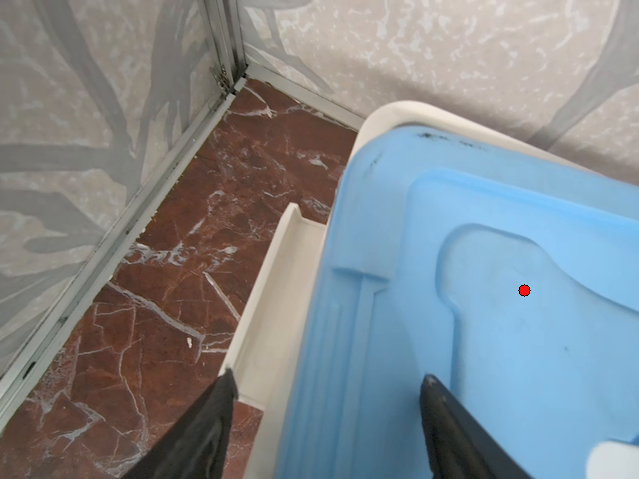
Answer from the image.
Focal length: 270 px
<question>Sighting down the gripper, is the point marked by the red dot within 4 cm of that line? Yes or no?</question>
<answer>No</answer>
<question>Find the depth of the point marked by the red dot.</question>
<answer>It's about 11.3 cm away.</answer>
